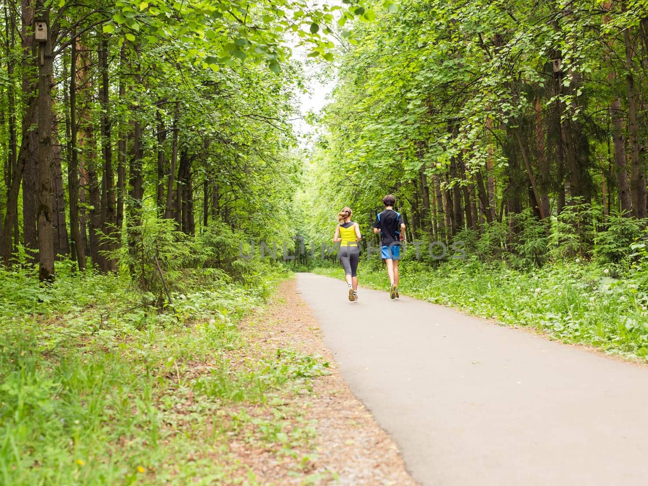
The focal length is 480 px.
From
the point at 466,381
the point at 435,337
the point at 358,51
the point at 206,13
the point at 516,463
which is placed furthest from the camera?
the point at 358,51

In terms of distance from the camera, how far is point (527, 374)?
4.52m

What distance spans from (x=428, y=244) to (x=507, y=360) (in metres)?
13.2

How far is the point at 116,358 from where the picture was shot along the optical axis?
503 centimetres

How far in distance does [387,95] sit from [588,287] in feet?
30.8

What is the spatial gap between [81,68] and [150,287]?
868 centimetres

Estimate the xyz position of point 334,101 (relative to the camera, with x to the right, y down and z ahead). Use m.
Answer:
(0.61, -7.82, 26.61)

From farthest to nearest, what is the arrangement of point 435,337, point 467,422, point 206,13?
point 435,337 > point 206,13 > point 467,422

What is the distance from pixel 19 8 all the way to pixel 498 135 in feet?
58.5

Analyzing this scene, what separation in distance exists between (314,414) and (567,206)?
8.86m

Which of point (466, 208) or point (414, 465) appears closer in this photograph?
point (414, 465)

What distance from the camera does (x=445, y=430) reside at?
10.8 feet

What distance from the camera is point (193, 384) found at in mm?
4483

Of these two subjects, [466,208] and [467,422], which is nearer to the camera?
[467,422]

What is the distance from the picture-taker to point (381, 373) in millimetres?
4925

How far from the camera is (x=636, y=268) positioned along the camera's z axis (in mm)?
7371

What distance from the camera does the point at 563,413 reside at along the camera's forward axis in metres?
3.47

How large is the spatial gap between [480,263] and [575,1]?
6.93 metres

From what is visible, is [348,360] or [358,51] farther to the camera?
[358,51]

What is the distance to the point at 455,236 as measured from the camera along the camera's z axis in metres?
16.0

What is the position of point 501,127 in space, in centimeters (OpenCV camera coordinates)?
(647, -421, 1713)

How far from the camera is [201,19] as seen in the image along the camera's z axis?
5.39m

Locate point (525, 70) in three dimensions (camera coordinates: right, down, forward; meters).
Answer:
(4.91, -4.19, 11.43)
